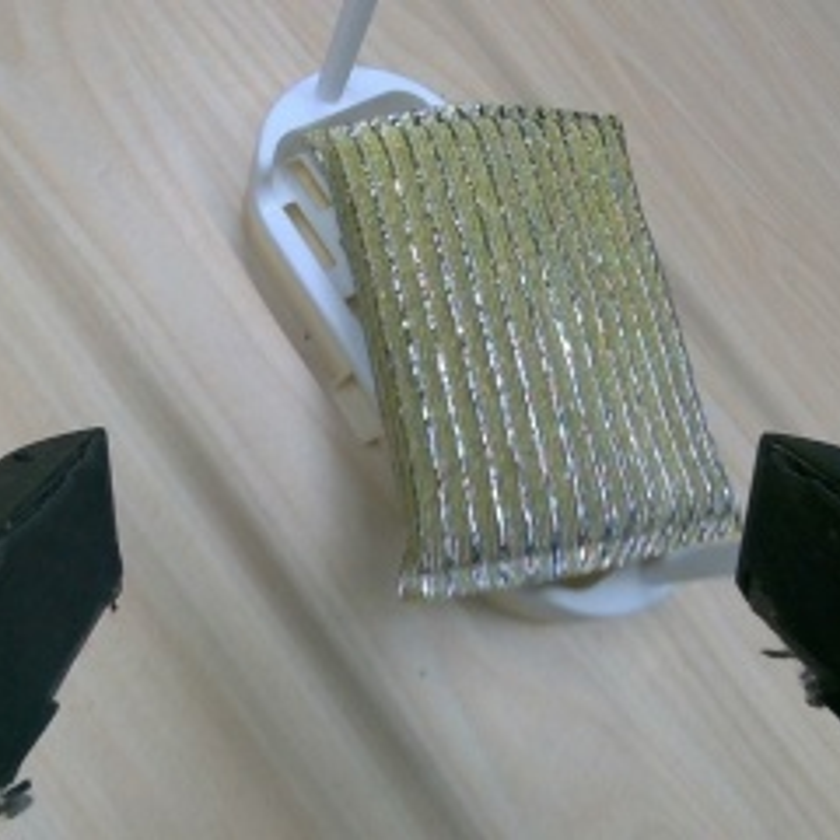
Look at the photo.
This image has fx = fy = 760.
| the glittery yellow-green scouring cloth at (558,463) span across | 7.9 centimeters |
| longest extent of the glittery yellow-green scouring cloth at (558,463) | 12.3 centimeters |
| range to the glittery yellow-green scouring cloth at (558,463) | 17.9 centimeters |
